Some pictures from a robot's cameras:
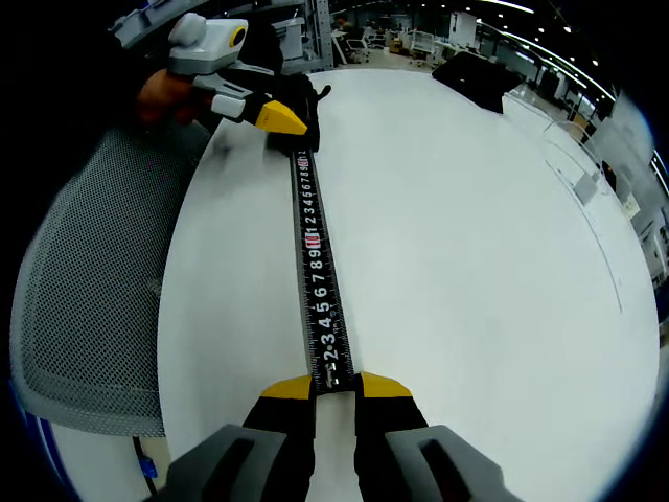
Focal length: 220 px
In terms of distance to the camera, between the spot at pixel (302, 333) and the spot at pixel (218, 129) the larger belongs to the spot at pixel (218, 129).
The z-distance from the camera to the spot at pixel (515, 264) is 142 mm.
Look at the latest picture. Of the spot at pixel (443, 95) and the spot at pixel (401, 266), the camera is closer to the spot at pixel (401, 266).
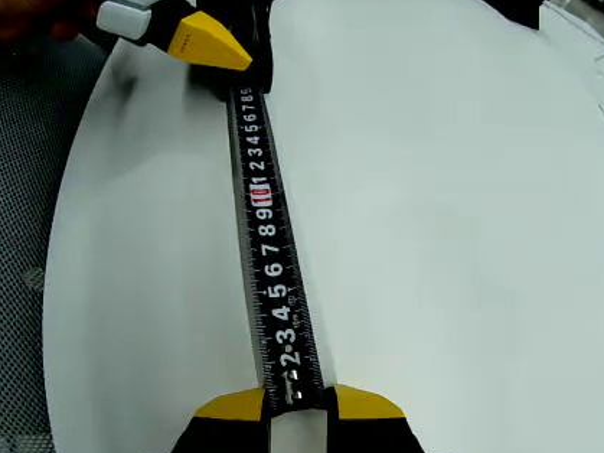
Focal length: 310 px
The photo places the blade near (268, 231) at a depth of 140 mm.
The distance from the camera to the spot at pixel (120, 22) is 127 mm.
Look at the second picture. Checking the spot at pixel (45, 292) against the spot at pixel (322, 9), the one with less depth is the spot at pixel (45, 292).
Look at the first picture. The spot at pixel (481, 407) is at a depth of 102 mm.
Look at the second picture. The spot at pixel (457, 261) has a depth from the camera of 141 mm.
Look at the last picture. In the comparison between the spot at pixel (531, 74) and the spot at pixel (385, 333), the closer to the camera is the spot at pixel (385, 333).
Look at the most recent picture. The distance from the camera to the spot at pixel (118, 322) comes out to 134 mm.
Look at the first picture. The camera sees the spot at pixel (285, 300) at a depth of 146 mm.
